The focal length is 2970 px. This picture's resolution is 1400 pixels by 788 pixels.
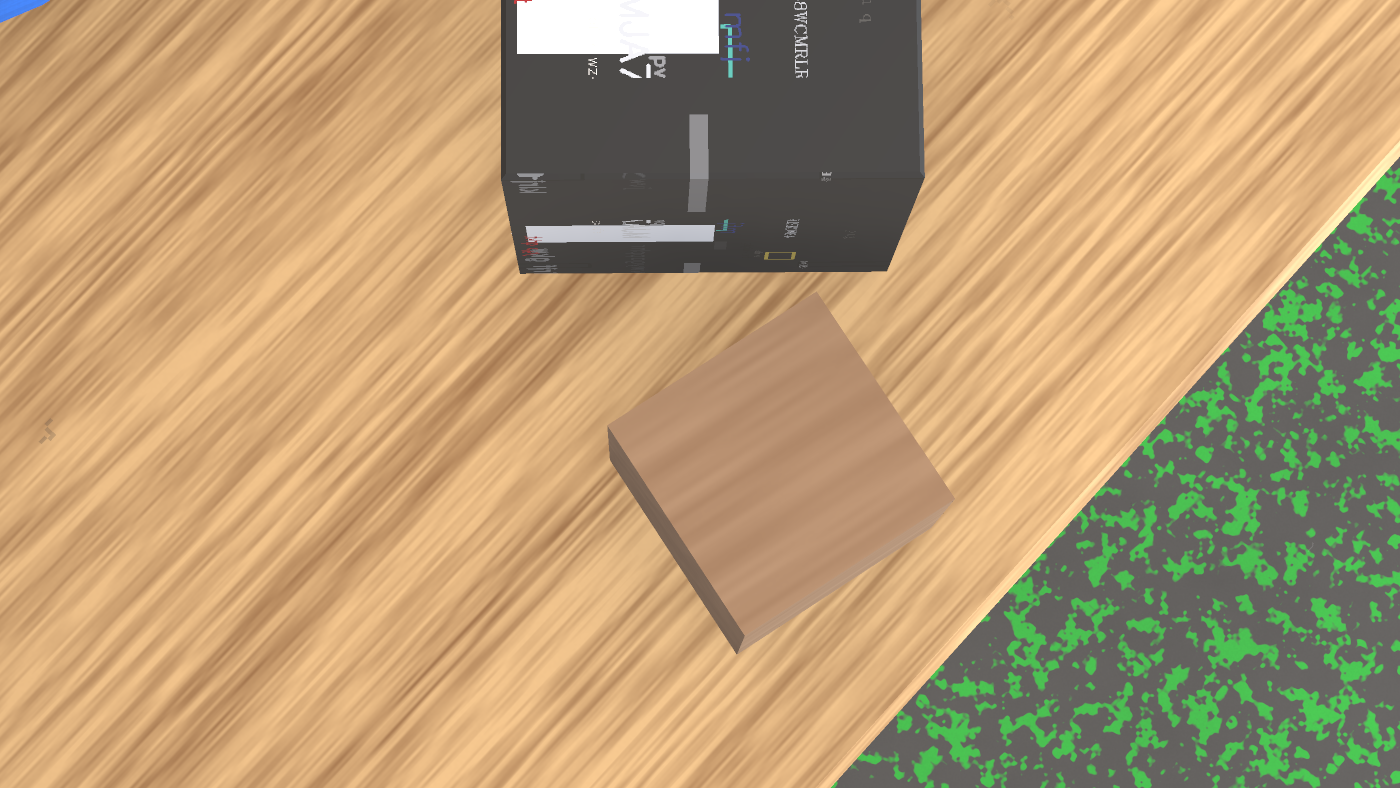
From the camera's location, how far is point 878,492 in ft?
1.588

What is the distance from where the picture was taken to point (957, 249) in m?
0.533

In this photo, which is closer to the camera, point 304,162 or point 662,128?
point 662,128

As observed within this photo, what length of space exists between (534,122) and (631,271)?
0.241 feet

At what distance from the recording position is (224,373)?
52.7cm

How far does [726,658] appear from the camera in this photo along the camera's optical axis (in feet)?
1.707

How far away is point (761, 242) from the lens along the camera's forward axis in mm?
506

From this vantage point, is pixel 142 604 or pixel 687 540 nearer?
pixel 687 540

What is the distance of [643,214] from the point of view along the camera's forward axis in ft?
1.586

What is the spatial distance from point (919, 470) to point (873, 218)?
4.2 centimetres

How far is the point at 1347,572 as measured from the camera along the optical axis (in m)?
1.161

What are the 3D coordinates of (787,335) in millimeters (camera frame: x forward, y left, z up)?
(488, -14, 10)

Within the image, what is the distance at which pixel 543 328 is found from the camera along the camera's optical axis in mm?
529

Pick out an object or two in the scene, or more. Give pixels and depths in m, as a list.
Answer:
- block (777, 472): 0.484 m

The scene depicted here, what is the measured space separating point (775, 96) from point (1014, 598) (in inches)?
28.18

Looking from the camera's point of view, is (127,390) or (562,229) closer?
(562,229)

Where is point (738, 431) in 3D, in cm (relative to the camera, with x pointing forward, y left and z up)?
(48.5, -0.6, -0.6)

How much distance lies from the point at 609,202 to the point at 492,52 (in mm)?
74
